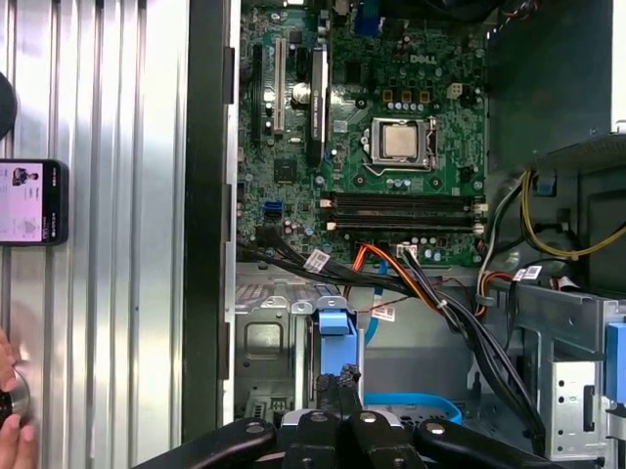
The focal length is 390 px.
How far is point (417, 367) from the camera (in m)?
0.39
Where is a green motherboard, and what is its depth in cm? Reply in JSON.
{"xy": [294, 98], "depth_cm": 36.0}
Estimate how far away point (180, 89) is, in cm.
37.5
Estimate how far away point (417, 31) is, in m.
0.38
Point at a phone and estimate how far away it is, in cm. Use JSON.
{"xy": [29, 202], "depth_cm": 35.2}
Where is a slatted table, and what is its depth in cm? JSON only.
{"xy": [108, 118], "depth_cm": 37.1}
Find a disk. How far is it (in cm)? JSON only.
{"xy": [333, 322], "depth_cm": 22.2}
